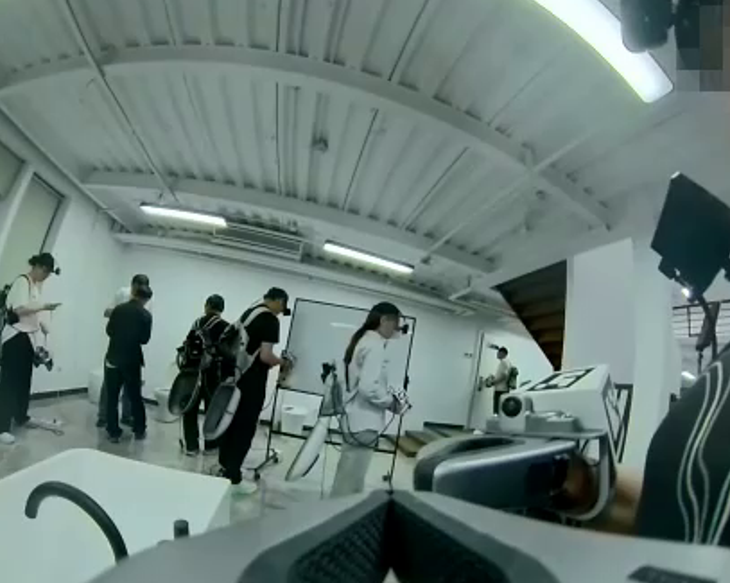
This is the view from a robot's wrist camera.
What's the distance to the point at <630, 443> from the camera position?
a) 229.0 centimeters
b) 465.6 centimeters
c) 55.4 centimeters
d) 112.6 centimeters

d

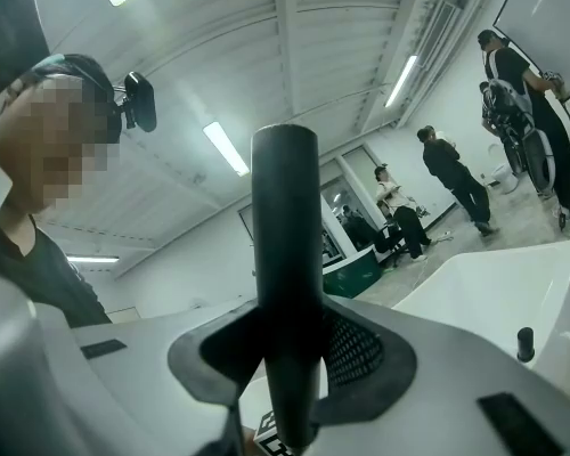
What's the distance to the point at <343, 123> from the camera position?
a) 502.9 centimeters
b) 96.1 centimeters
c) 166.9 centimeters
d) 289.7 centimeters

d

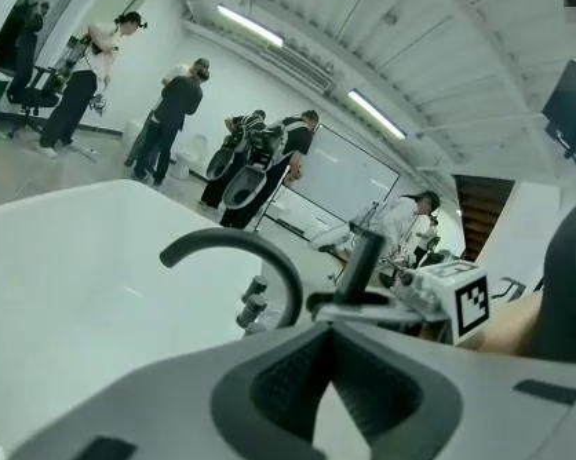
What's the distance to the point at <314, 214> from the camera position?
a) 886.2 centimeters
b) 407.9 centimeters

b

